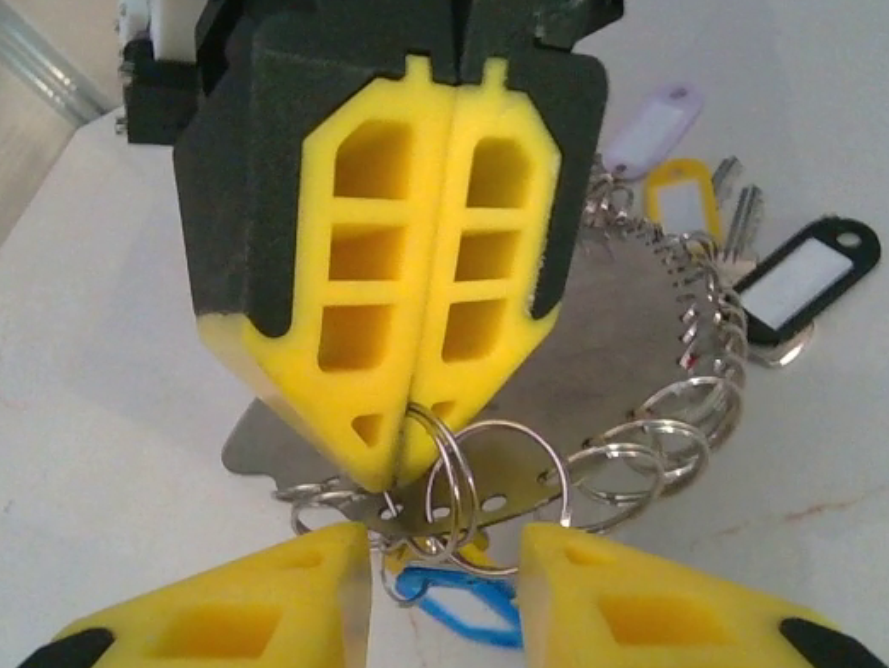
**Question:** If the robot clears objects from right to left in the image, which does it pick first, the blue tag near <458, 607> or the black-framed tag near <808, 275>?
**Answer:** the black-framed tag

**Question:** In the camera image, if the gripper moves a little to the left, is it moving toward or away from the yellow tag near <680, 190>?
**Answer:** away from

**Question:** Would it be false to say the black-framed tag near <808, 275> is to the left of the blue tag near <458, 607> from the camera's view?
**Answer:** yes

